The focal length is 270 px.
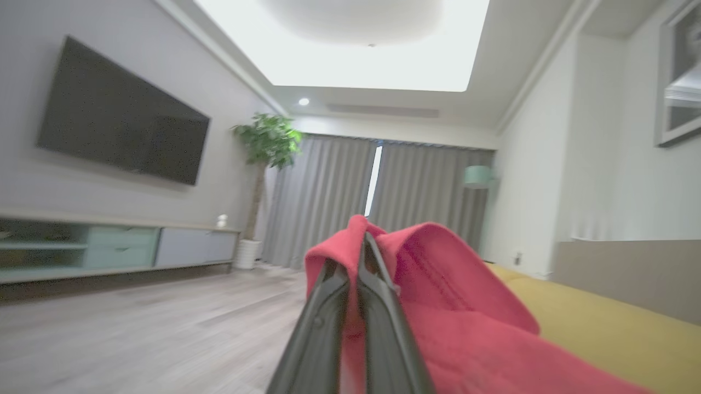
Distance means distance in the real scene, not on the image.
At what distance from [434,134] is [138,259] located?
130.81 inches

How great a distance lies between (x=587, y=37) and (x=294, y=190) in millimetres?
3357

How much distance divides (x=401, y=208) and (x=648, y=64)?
251.2cm

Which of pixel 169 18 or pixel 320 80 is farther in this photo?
pixel 320 80

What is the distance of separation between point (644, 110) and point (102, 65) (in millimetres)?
3189

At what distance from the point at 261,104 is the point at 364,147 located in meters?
1.45

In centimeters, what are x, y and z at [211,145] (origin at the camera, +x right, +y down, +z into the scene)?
(-146.1, -77.4, 281.8)

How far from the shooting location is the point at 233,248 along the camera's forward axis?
2.86m

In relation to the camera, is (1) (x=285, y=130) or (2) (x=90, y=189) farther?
(1) (x=285, y=130)

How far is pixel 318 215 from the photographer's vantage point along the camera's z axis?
3822 mm

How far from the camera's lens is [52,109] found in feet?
4.98

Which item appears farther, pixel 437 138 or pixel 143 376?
pixel 437 138

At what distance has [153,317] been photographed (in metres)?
1.59

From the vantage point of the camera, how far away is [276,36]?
2.51 metres

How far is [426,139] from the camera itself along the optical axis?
347.9 centimetres

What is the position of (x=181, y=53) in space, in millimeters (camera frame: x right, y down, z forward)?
(-1499, -1467, 2335)

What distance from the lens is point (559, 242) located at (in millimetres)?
1463

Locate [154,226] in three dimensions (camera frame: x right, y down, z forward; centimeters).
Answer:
(-146.4, 5.4, 199.1)

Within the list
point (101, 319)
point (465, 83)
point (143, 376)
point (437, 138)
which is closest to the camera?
point (143, 376)

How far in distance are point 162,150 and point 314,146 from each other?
2.07 metres

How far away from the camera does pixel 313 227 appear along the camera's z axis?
150.36 inches

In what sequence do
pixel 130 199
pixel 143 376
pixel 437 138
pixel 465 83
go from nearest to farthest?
pixel 143 376
pixel 130 199
pixel 465 83
pixel 437 138

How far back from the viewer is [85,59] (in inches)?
64.01
